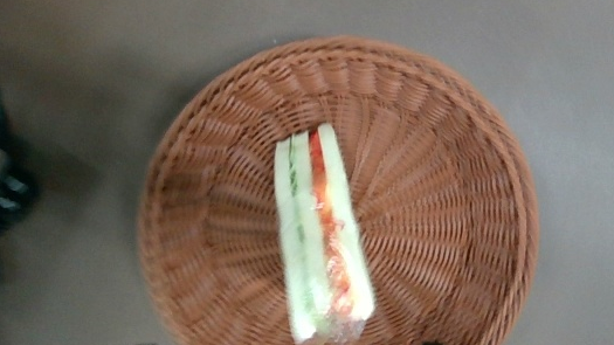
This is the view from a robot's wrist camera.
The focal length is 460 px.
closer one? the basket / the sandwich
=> sandwich
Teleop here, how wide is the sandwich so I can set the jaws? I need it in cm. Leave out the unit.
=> 5.0
